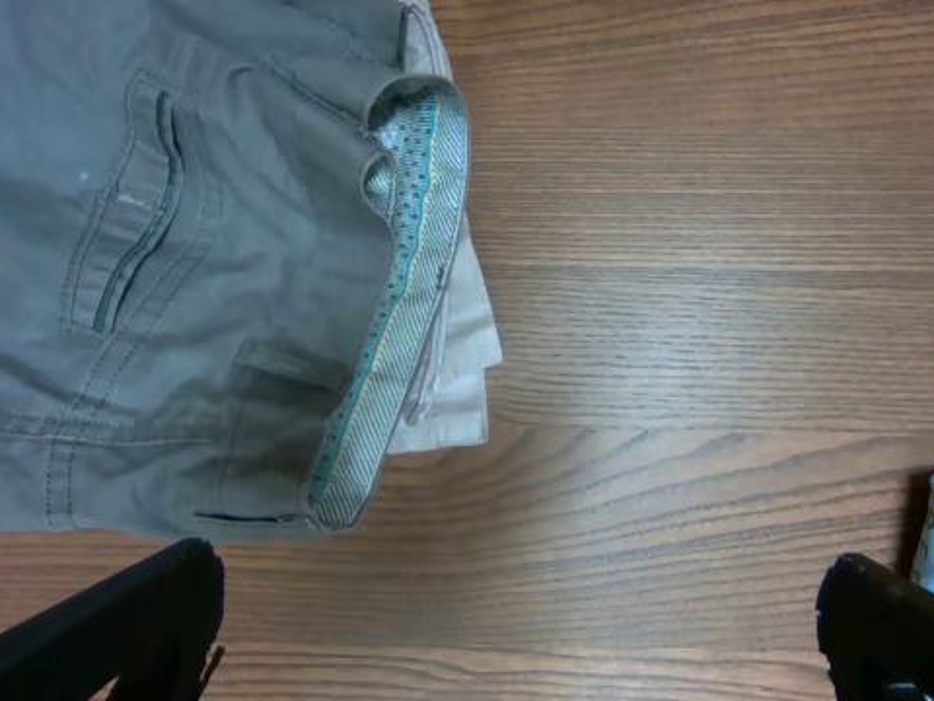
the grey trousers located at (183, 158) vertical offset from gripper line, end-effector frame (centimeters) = 2.7 up
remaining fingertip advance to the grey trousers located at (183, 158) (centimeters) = 21.5
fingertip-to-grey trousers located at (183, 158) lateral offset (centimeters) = 15.0 left
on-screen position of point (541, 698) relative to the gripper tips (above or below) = below
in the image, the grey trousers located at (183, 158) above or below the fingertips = above
